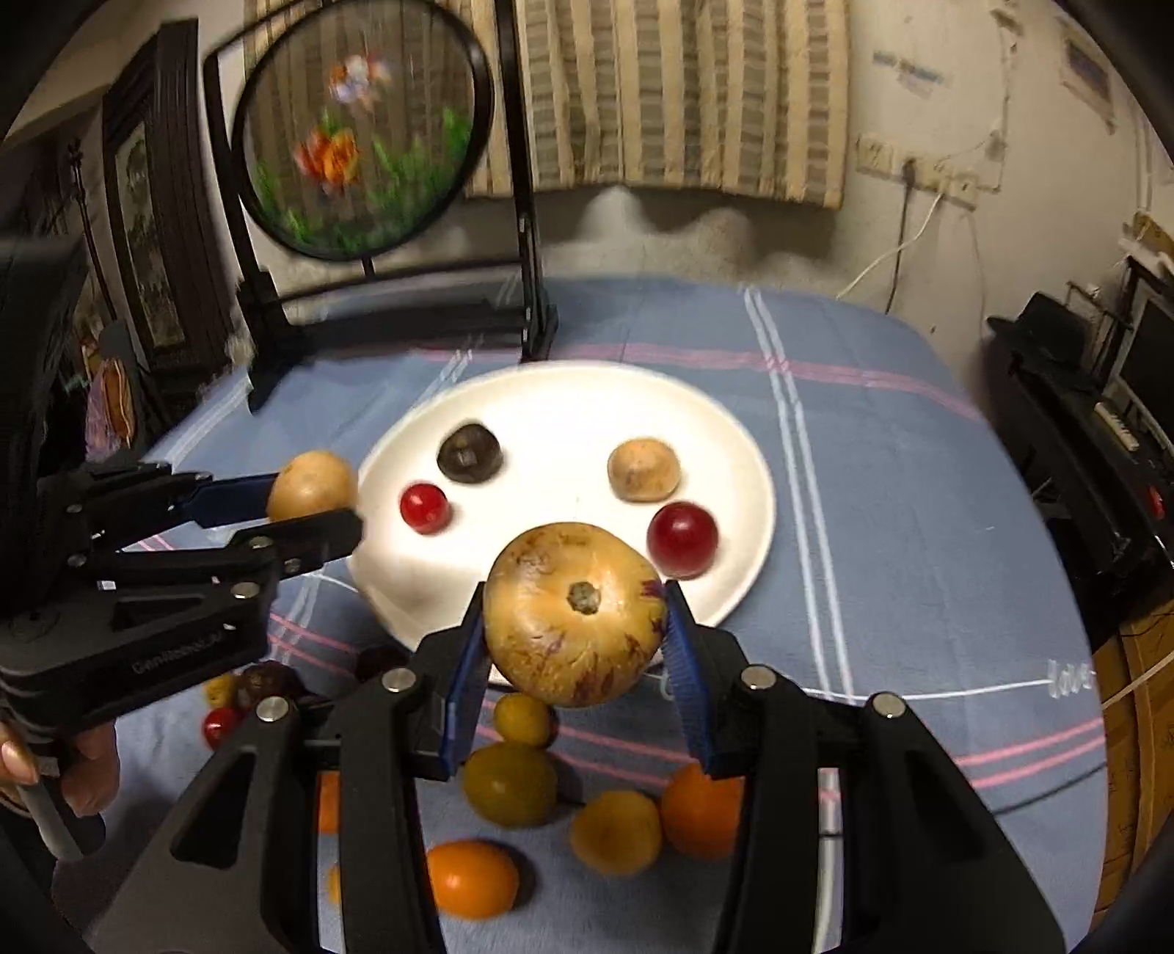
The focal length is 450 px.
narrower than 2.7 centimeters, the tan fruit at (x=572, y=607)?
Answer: Nope
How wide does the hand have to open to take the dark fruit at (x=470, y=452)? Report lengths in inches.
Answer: About 1.7 inches across.
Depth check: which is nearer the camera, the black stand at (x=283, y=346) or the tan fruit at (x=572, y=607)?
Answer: The tan fruit is closer to the camera.
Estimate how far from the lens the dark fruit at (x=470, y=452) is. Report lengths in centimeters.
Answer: I'd estimate 29.1 centimeters.
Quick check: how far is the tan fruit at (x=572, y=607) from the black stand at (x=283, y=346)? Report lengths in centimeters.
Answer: I get 54.4 centimeters.
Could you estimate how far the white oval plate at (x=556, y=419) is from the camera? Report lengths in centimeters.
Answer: Roughly 33.7 centimeters.
